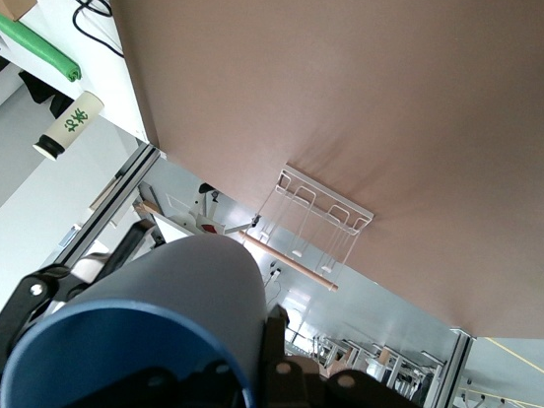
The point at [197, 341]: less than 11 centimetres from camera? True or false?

False

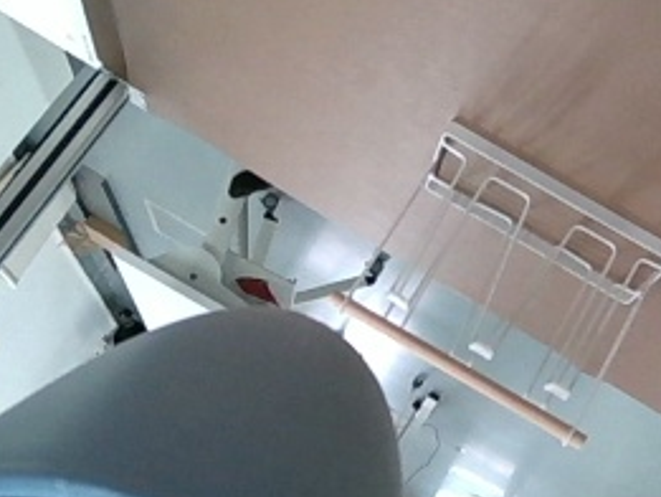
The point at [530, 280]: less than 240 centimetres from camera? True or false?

True

